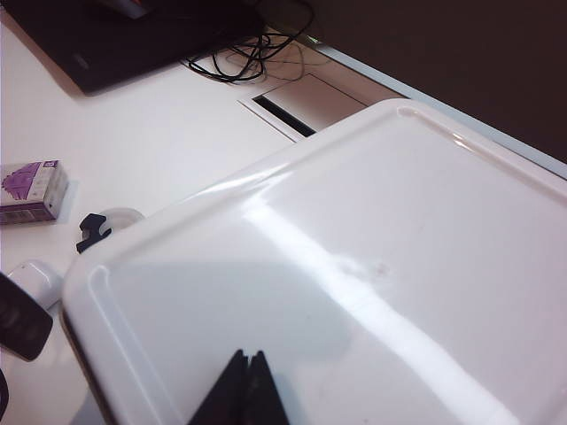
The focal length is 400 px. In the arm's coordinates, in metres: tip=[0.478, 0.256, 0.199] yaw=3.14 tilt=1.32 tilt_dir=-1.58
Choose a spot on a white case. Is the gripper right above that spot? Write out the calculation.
White case: at (34, 277)
Spot straight below the gripper: (253, 408)
Error right in the picture ≈ -0.170 m
Error up in the picture ≈ 0.124 m
Picture right, in the arm's axes = (cos(yaw), sin(yaw)) = (cos(3.14), sin(3.14)) = (-1.000, 0.002)
Picture up, in the arm's axes = (-sin(yaw), cos(yaw)) = (-0.002, -1.000)
Move = error right * picture right + error up * picture up = -0.170 * (-1.000, 0.002) + 0.124 * (-0.002, -1.000) = (0.170, -0.124) m
Goal = tip + move = (0.478, 0.256) + (0.170, -0.124) = (0.648, 0.132) m
Length of the move = sqrt(0.170^2 + (-0.124)^2) = 0.210 m
Lined up (within 0.02 m)? 0.210 >= 0.02, so no
